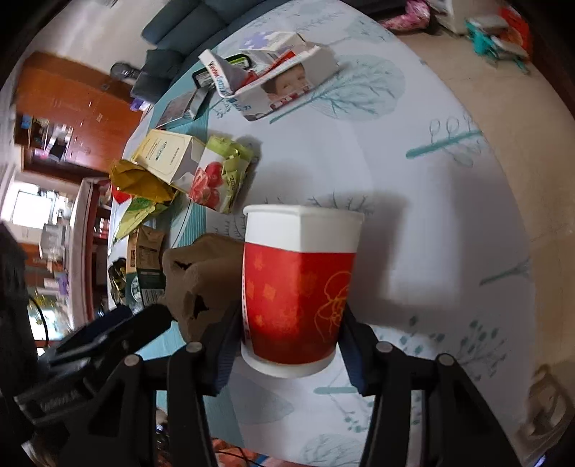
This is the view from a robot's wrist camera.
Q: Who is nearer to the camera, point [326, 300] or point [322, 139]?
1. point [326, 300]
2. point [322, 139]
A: 1.
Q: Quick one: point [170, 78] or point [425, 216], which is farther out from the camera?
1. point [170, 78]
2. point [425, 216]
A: 1.
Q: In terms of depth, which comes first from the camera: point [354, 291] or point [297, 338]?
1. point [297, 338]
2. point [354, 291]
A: 1.
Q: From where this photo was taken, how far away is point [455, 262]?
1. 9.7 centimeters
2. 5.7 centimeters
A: 1.
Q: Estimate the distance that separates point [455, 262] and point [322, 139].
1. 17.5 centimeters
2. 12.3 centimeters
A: 2.
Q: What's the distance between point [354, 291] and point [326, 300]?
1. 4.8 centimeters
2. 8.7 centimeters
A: 1.
